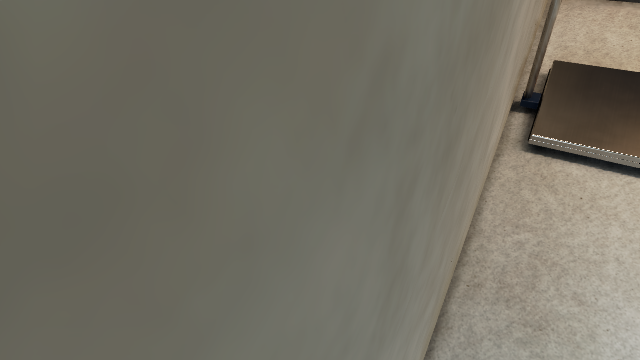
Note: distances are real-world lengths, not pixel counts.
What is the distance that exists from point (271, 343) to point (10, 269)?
0.134m

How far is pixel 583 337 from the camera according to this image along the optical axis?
1.252m

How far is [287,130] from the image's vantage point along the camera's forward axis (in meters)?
0.148

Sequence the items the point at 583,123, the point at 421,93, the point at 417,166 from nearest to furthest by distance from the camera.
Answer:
the point at 421,93
the point at 417,166
the point at 583,123

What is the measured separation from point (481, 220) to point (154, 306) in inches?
61.60

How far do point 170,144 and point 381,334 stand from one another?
41.2 cm

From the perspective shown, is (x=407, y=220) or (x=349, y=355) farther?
(x=407, y=220)

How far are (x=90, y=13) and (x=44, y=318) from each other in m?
0.061

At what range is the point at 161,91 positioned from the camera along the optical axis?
0.093 m

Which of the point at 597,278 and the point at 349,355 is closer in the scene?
the point at 349,355

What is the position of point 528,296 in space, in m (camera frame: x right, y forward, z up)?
(0.693, 1.348, -0.387)

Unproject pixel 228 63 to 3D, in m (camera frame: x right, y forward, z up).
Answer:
(-0.025, 0.110, 0.032)

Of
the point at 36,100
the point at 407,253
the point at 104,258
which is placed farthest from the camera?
the point at 407,253

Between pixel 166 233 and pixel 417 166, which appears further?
pixel 417 166

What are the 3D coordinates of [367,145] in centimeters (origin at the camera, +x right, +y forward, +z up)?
(2.7, 23.1, 2.0)

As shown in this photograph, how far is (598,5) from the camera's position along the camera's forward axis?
6.664ft

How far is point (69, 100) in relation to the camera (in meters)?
0.075

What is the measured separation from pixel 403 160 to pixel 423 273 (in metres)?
0.380

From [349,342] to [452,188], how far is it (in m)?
0.410

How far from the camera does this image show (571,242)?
141.7 cm

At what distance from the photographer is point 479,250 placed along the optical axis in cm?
146.7

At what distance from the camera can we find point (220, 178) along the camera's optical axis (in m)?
0.121

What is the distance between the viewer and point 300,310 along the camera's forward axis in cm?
21.1
